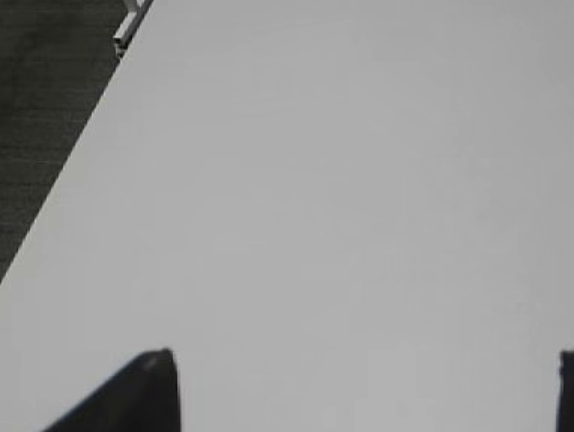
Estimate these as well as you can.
<question>From the camera, how far is point column 74, row 219 (centimeters)?</question>
<answer>43.5 centimetres</answer>
<question>If I'm looking through this camera, how far away is point column 296, row 199 (centimeters)?</question>
<answer>42.0 centimetres</answer>
<question>depth from camera for point column 11, row 209
[centimeters]</question>
<answer>147.2 centimetres</answer>
<question>Point column 8, row 48 is how far from point column 72, row 264 (centimeters)?</question>
<answer>153.9 centimetres</answer>
<question>How distant is point column 11, row 209 from point column 460, row 82 (centimeters)?</question>
<answer>119.7 centimetres</answer>
<question>Which sits closer to the camera, point column 8, row 48 or point column 72, row 264, in this frame?</question>
<answer>point column 72, row 264</answer>
<question>Could you check which is nearer to the camera, point column 365, row 411 or point column 460, row 82?</question>
<answer>point column 365, row 411</answer>
